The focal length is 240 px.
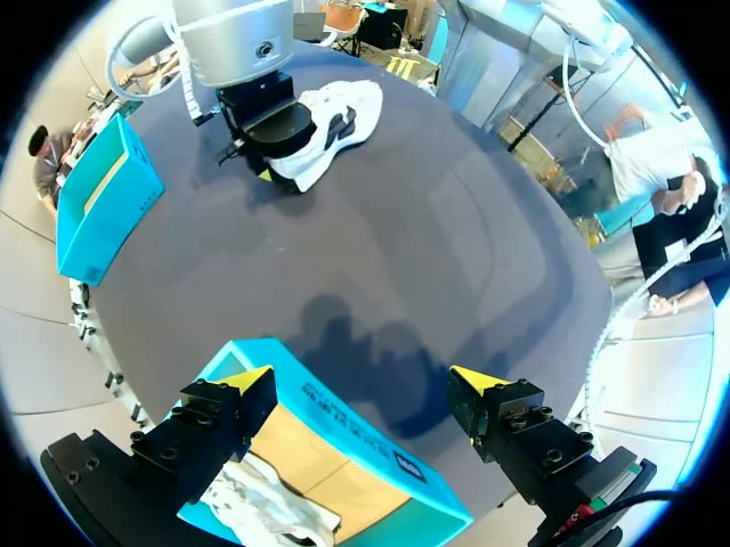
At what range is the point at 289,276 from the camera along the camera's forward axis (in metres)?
0.353

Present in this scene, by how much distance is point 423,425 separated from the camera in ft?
1.053

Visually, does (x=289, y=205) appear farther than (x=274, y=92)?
Yes

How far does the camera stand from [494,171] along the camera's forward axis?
17.13 inches

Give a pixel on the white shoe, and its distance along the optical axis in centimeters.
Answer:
[332, 120], 32.4 centimeters

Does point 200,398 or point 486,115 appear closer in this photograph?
point 200,398

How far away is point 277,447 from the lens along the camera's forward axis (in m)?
0.289

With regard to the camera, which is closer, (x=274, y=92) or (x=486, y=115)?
(x=274, y=92)

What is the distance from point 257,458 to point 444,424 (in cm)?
30.3

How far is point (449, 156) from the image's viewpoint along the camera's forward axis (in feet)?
1.411

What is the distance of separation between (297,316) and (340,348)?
3.09 inches

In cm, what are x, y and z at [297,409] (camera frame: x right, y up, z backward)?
(-6.0, -11.8, -18.9)

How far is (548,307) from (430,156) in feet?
1.271

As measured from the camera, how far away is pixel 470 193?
41.5 cm

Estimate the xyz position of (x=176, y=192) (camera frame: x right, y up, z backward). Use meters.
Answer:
(-0.389, 0.181, -0.366)

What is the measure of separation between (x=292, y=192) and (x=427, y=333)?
1.049 feet

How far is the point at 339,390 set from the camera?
0.324m

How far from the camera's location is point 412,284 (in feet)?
1.202
